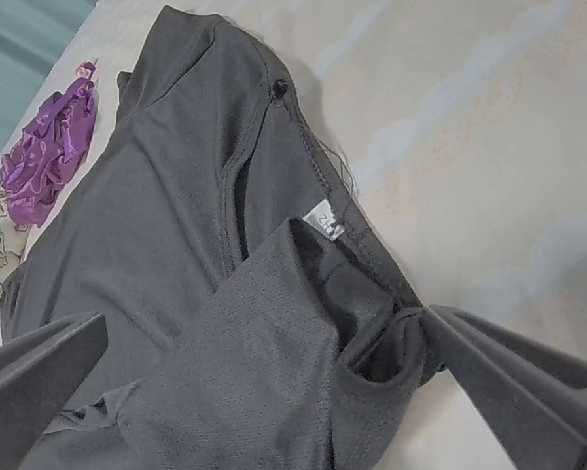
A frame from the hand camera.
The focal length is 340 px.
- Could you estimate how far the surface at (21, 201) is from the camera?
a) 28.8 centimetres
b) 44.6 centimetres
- b
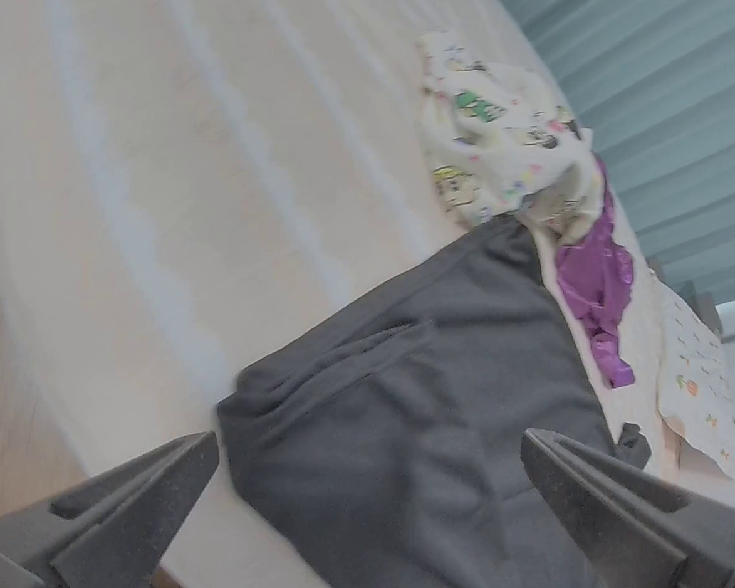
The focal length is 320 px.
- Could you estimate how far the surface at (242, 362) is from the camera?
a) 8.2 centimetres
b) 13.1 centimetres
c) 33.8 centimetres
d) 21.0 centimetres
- b
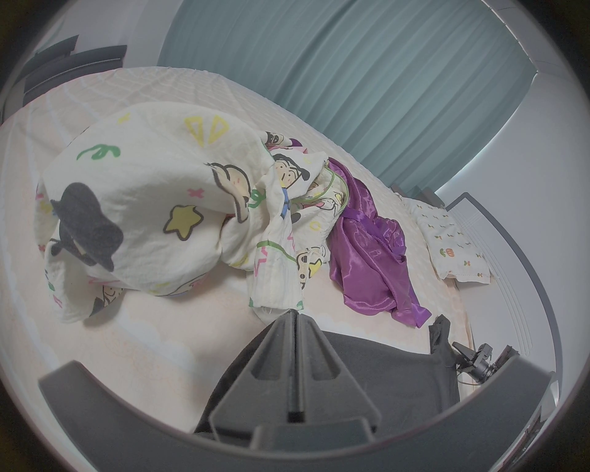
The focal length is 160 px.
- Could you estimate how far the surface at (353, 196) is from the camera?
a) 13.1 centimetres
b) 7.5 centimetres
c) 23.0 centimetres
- c
